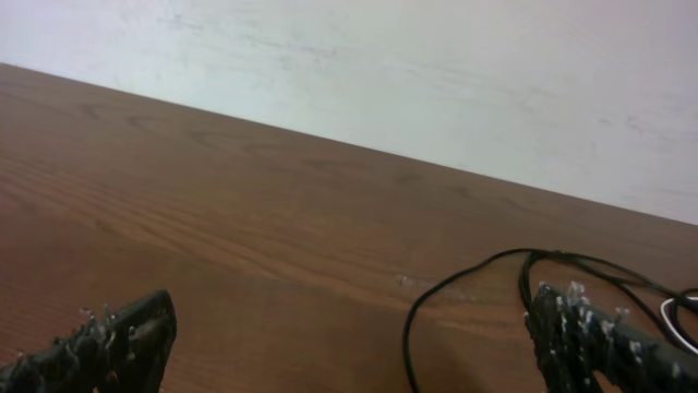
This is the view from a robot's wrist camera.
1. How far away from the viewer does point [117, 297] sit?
28.5 cm
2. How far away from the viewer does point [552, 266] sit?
40.9 cm
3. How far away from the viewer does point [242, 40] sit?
58.4 cm
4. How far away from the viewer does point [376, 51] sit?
55.1 cm
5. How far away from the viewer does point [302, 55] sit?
57.6 cm
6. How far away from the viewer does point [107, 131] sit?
52.4 cm
